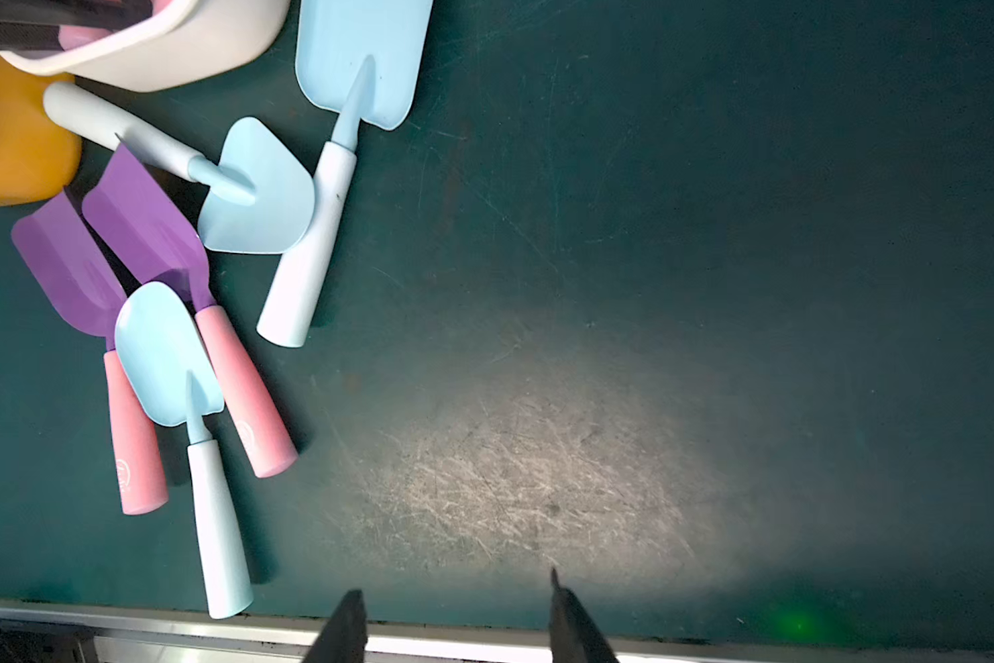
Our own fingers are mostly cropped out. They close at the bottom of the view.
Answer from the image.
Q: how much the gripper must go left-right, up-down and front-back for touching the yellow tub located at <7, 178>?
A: Travel 274 millimeters left, 61 millimeters up and 232 millimeters forward.
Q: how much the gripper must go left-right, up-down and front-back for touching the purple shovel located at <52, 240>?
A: Travel 274 millimeters left, 23 millimeters up and 247 millimeters forward.
